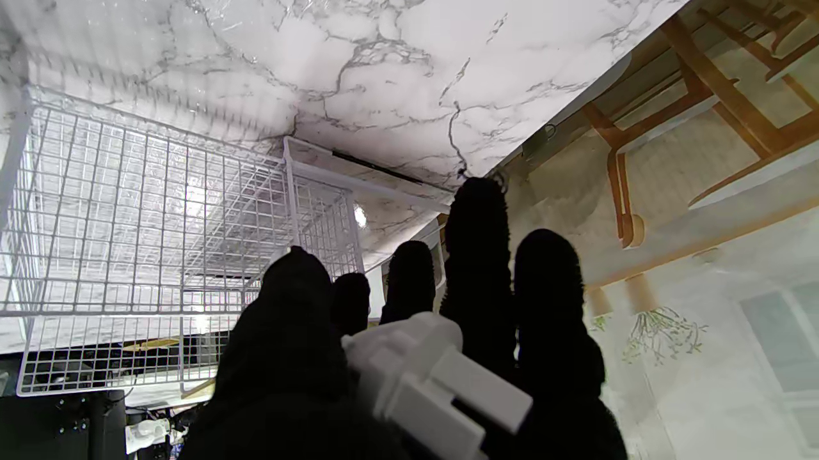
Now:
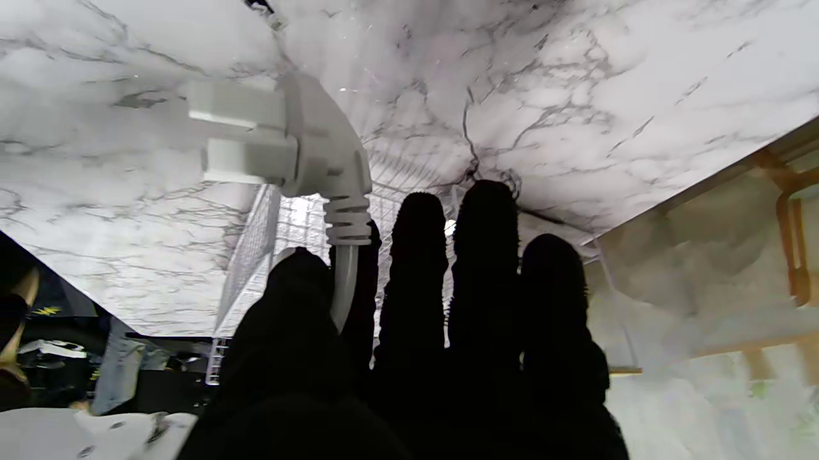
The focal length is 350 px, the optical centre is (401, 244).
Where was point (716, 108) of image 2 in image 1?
[525, 51]
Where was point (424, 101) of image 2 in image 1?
[207, 24]
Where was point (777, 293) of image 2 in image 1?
[609, 237]
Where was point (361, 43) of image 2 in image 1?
out of view
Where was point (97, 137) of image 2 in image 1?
out of view
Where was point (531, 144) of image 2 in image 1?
[356, 87]
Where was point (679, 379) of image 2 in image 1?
hidden
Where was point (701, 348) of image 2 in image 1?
hidden
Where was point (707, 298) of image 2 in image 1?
hidden
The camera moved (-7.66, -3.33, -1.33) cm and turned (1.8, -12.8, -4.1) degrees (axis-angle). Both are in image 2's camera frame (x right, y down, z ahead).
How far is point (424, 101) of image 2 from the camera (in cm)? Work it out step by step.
Match in image 1: (207, 24)
Lens distortion: small
Without the rotation = (207, 24) rotated by (-1.8, 12.8, 4.1) degrees = (315, 47)
Parallax in x = 315 - 424 = -109 px
Pixels from centre = 315 - 401 = -86 px
Depth = (focal length × move right - pixels from centre × move ahead) / parallax = (350 × (-7.66) - (-86) × (-1.33)) / (-109) = (-2681 - 114.38) / (-109) = -2795.38 / (-109) = 25.6 cm
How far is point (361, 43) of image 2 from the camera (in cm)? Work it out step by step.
Match in image 1: out of view, so can't triangulate
Depth by eye ≈ 21.0 cm
